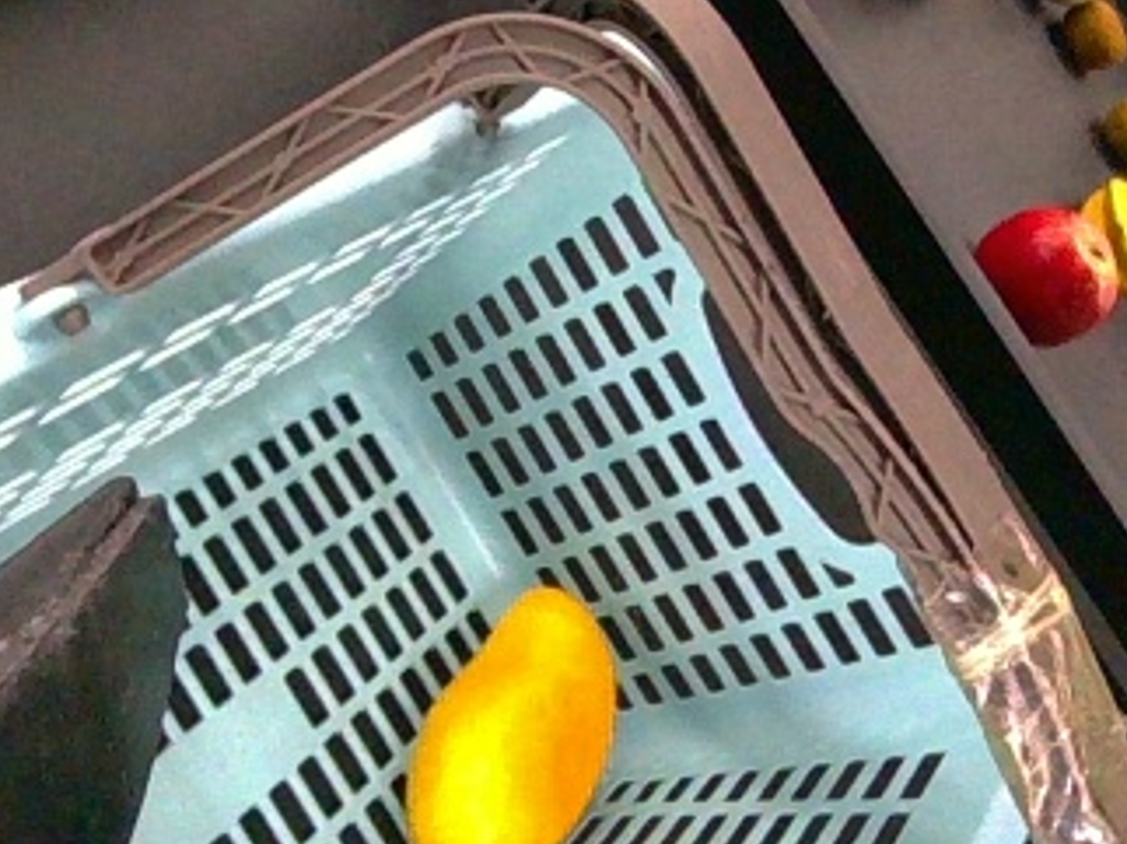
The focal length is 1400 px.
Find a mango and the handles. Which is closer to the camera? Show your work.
Mango: at (512, 744), depth ≈ 50.6 cm
Handles: at (806, 344), depth ≈ 25.3 cm
Compare the depths: 25.3 < 50.6
Closer: handles
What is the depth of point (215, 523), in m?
0.510
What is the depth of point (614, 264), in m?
0.511
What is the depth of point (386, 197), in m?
0.360
